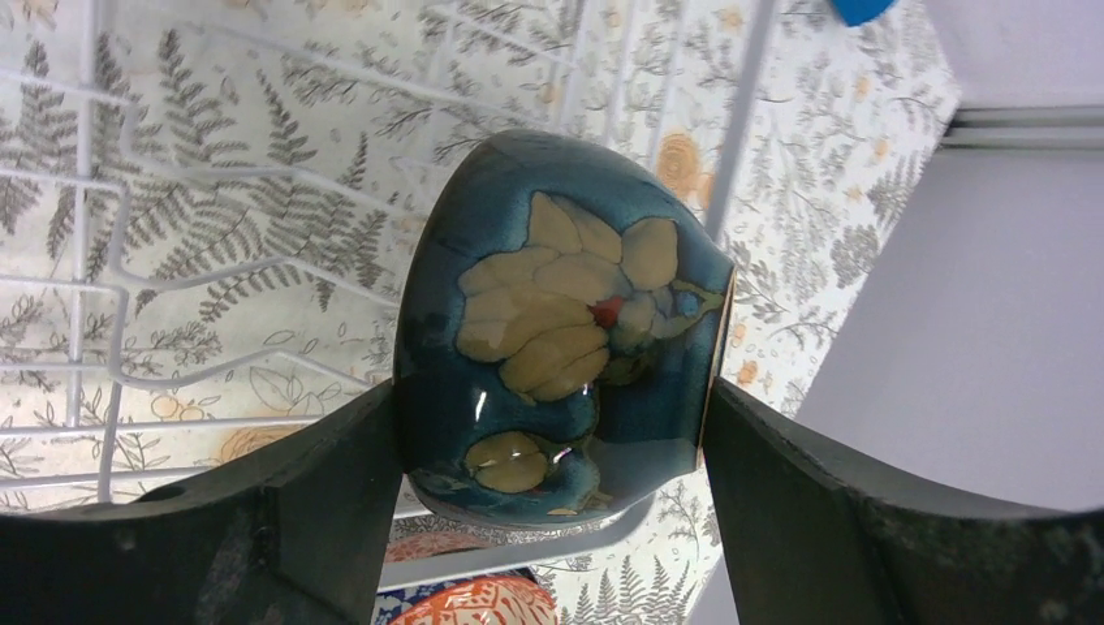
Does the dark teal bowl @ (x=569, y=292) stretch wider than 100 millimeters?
no
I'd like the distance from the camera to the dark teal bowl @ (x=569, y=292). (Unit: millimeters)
119 millimeters
